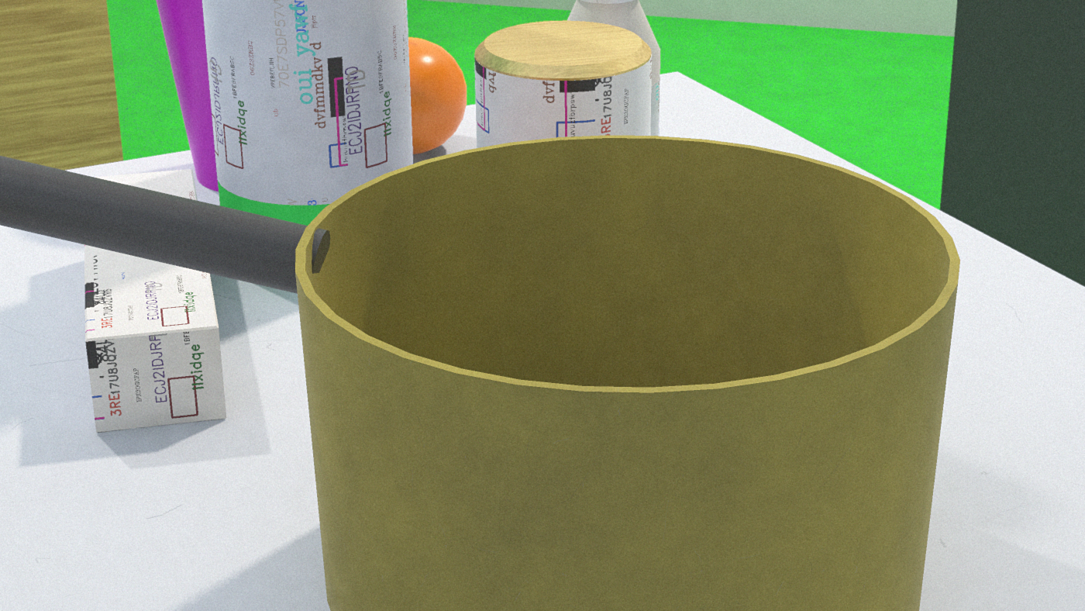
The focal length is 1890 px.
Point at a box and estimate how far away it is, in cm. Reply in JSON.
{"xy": [151, 332], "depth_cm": 69.8}
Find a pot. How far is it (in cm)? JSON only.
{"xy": [593, 309], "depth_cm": 68.7}
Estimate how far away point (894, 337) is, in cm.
51.1
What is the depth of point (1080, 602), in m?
0.600
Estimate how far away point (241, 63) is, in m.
0.793
